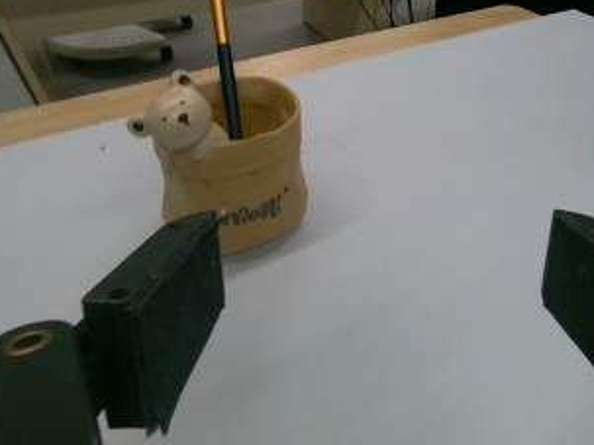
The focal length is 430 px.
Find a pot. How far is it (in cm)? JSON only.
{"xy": [240, 171], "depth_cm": 21.1}
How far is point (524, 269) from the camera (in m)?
0.247
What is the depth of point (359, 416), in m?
0.186
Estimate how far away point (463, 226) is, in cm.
27.2
